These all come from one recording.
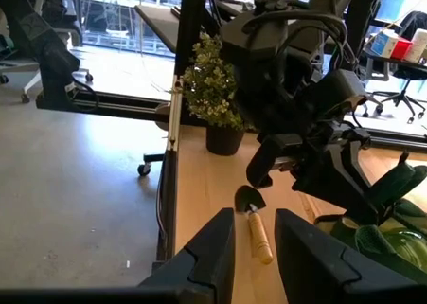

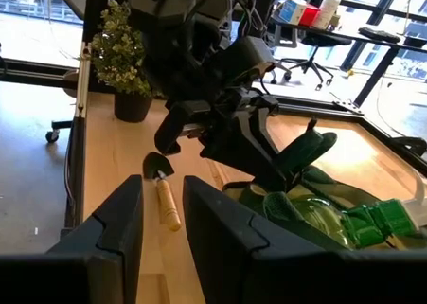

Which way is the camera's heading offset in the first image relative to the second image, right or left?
left
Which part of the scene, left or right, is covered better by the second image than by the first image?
right
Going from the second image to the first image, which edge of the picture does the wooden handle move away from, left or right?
left
